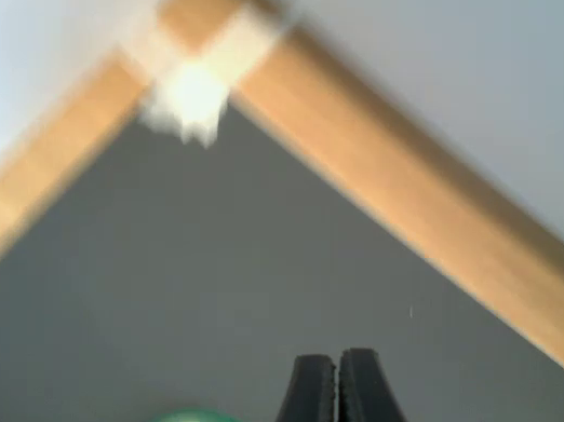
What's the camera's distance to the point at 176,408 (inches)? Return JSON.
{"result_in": 14.0}

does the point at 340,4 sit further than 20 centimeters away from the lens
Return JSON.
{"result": true}

